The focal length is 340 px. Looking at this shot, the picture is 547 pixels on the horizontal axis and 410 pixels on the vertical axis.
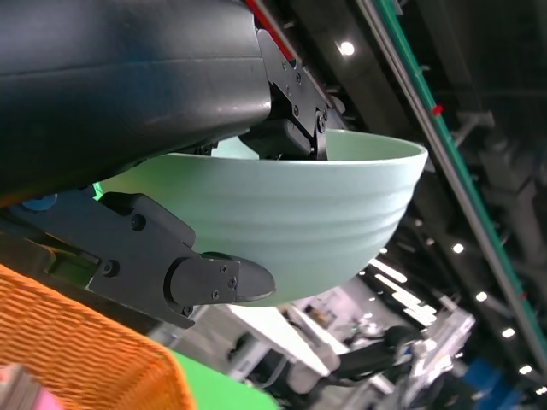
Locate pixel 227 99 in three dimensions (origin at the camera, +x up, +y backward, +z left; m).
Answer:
(0.029, -0.090, 0.014)

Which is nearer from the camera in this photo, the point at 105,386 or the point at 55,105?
the point at 55,105

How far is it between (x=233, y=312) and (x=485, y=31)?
120.81 inches

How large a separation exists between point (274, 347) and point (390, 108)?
373.1 cm

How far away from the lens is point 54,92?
0.201 feet

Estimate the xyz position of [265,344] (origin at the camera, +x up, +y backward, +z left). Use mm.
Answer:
(-485, -1168, 47)

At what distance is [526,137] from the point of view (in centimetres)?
327.4

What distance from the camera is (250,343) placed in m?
1.211

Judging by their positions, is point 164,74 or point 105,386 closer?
point 164,74

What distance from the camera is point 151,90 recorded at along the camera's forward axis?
0.072 metres

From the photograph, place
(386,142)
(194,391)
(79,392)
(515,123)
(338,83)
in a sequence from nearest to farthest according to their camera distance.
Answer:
(386,142) < (79,392) < (194,391) < (515,123) < (338,83)

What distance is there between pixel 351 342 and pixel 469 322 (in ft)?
2.841

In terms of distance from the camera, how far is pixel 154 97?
73mm

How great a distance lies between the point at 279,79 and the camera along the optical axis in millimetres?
130

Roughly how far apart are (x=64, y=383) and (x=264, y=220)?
0.352 meters

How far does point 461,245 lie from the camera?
5154 millimetres

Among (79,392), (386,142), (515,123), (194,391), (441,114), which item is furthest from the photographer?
(441,114)

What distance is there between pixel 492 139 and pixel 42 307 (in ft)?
13.624

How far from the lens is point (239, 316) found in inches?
42.55

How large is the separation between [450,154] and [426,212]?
5.639ft

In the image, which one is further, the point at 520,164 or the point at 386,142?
the point at 520,164

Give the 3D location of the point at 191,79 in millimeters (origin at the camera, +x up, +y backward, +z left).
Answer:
(30, -80, 21)

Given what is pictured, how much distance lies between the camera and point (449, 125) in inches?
152.49
